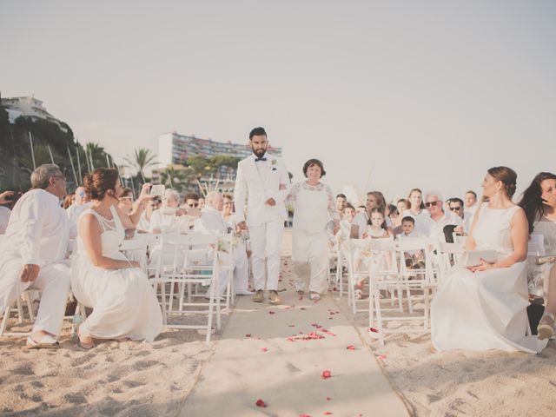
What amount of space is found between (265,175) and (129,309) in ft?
10.7

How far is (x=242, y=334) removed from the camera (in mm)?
4438

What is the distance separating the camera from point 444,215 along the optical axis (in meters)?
7.35

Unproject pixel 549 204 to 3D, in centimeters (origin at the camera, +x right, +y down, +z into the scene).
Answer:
(302, -4, 441)

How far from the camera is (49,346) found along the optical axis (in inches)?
153

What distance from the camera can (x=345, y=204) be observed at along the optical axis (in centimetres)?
1053

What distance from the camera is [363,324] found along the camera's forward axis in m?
4.87

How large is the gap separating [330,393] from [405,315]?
2.94 meters

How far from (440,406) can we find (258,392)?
123 cm

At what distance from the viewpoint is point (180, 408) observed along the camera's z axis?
259cm

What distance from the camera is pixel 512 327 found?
145 inches

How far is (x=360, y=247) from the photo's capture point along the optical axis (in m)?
5.43

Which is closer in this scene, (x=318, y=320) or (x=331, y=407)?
(x=331, y=407)

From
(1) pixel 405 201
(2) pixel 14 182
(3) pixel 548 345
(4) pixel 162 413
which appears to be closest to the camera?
(4) pixel 162 413

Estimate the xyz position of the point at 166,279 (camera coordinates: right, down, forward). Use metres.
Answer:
(-1.27, 0.81, 4.52)

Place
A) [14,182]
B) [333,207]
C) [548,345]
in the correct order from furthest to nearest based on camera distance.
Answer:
[14,182] > [333,207] > [548,345]

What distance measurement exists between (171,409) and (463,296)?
2703 millimetres

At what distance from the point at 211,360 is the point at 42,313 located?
75.2 inches

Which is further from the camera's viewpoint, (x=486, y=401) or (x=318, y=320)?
(x=318, y=320)

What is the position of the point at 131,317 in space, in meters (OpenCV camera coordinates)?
(-1.51, 1.12, 4.08)

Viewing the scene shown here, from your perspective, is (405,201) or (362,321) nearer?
(362,321)

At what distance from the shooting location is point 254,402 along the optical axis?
270 cm

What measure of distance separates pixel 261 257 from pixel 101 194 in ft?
9.42
